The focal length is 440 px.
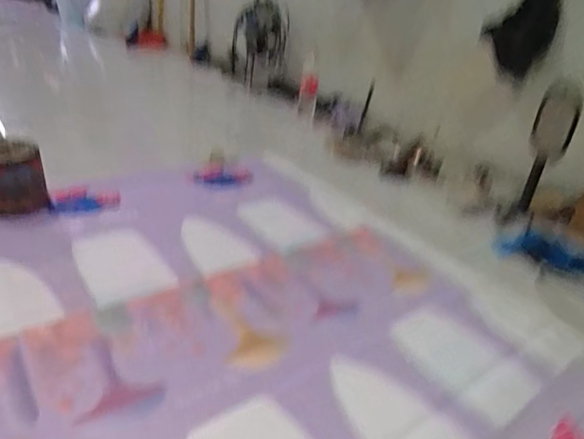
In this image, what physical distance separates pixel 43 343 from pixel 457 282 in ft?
2.796

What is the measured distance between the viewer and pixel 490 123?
1682mm

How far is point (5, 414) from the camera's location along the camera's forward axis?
621mm

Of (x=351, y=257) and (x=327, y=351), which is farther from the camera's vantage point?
(x=351, y=257)

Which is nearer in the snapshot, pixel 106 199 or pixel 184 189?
pixel 106 199

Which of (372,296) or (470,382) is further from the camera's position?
(372,296)

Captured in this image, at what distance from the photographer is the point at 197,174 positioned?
54.64 inches

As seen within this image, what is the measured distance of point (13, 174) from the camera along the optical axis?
1009 mm

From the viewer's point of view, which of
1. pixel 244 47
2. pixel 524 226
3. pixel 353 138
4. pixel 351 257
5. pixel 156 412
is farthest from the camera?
pixel 244 47

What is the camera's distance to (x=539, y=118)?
135.9 centimetres

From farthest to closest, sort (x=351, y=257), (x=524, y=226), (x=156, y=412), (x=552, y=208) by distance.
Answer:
(x=552, y=208)
(x=524, y=226)
(x=351, y=257)
(x=156, y=412)

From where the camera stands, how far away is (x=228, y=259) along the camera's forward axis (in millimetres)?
1100

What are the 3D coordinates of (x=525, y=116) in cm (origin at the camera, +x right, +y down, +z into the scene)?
(83.5, -36.9, 157.9)

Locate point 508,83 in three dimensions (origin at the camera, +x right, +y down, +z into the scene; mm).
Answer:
(783, -491, 1595)

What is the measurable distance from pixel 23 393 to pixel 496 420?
28.93 inches

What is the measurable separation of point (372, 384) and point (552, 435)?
287 millimetres

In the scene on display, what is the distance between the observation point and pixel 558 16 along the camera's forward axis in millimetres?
1421

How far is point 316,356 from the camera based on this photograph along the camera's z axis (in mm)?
781

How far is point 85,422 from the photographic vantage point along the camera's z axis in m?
0.619

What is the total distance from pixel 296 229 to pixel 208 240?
0.953 ft

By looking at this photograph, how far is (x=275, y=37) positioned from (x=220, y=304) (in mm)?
2124

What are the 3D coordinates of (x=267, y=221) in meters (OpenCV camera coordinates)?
(-0.070, 0.006, 1.243)

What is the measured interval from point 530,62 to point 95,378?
162.9 centimetres
